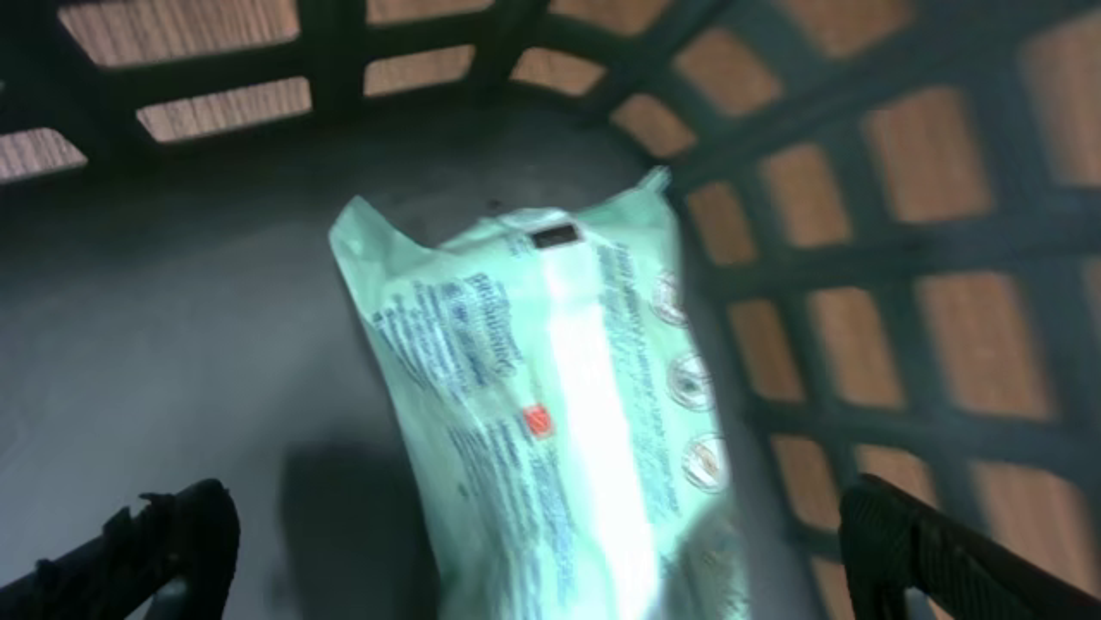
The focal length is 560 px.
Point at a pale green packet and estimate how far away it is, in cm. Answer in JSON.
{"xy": [547, 381], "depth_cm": 10.6}
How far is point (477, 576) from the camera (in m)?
0.106
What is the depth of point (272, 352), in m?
0.114
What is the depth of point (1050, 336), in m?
0.081
